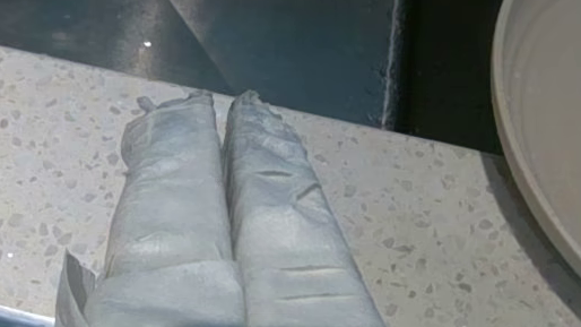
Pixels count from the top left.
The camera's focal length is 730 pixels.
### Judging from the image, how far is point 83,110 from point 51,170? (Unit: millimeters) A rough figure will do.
26 mm

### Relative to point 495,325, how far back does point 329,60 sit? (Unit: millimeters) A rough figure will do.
315 mm

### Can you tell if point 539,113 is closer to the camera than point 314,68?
yes

